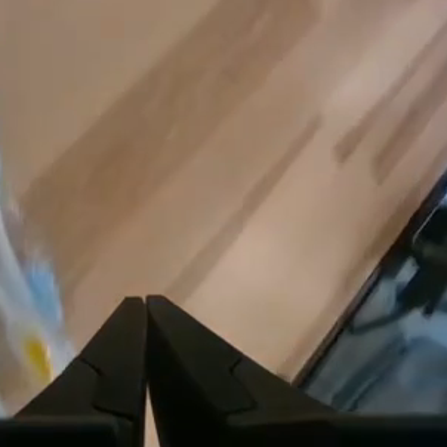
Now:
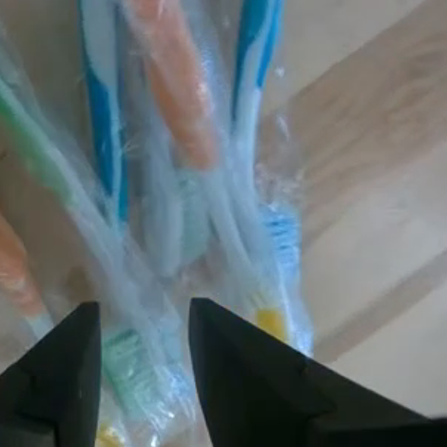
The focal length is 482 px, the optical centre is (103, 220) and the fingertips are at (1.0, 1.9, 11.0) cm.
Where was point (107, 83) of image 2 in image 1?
out of view
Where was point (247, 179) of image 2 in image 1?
[5, 253]
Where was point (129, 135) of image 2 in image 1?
out of view
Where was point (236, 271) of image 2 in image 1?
[10, 320]
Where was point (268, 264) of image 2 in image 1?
[32, 311]
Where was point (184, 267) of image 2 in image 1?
out of view
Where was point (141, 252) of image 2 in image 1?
out of view
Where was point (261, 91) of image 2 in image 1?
out of view
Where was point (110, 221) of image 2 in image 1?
out of view
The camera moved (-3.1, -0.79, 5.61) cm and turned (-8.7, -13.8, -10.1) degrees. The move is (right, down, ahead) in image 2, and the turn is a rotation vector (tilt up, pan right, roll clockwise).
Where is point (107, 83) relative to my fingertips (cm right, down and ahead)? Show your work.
Same point in image 1: out of view, so can't triangulate
Depth: about 10.2 cm
Right of the camera = (x - centre x) * depth / focal length = (107 - 103) * 10.2 / 482 = 0.1 cm
Down from the camera = (y - centre y) * depth / focal length = (83 - 220) * 10.2 / 482 = -2.9 cm
From the fingertips = (right, down, depth) - fingertips = (0.1, -2.9, 10.2) - (1.0, 1.9, 11.0) = (-0.9, -4.8, -0.8) cm
Between the fingers? no
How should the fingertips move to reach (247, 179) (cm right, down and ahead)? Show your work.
Same point in image 1: (5, 253)
Lens distortion: small
With the camera's turn undone = (5, 253) rotated by (8.7, 13.8, 10.1) degrees = (124, 172)
Shift in x = 124 - 247 = -123 px
Pixels from centre = 124 - 103 = 21 px
Depth = (focal length * move right - pixels from centre * move ahead) / shift = (482 * (-3.1) - 21 * 5.61) / (-123) = (-1494.2 - 117.81) / (-123) = -1612.01 / (-123) = 13.1 cm
Right of the camera = (x - centre x) * depth / focal length = (247 - 103) * 13.1 / 482 = 3.9 cm
Down from the camera = (y - centre y) * depth / focal length = (179 - 220) * 13.1 / 482 = -1.1 cm
From the fingertips = (right, down, depth) - fingertips = (3.9, -1.1, 13.1) - (1.0, 1.9, 11.0) = (2.9, -3.0, 2.1) cm
Between the fingers? no
